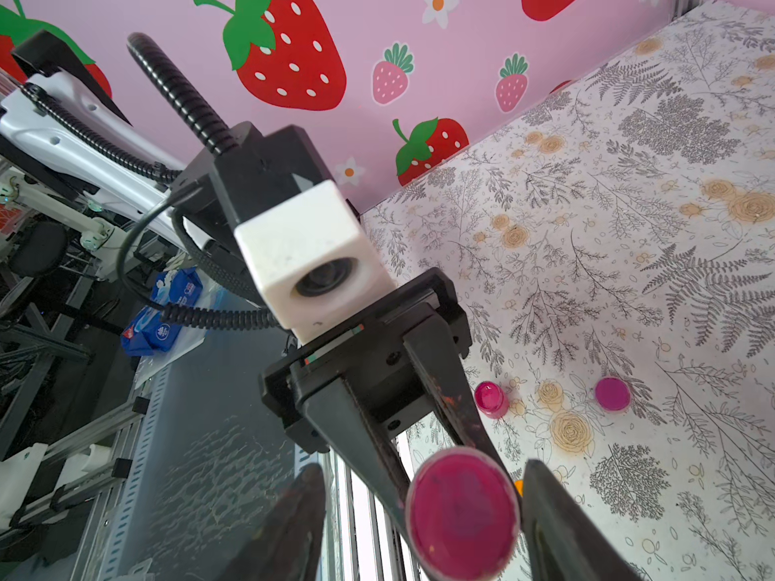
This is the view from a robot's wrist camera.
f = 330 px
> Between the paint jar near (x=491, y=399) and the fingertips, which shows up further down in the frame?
the fingertips
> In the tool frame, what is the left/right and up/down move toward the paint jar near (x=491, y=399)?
right 0.075 meters; down 0.172 meters
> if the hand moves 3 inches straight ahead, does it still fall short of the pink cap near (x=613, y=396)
yes
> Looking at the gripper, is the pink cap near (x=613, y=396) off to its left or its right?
right
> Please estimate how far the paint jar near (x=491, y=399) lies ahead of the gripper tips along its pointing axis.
0.217 meters
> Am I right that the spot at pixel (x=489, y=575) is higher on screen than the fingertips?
no
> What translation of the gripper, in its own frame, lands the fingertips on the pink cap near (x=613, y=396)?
right 0.190 meters; down 0.146 meters; forward 0.194 meters
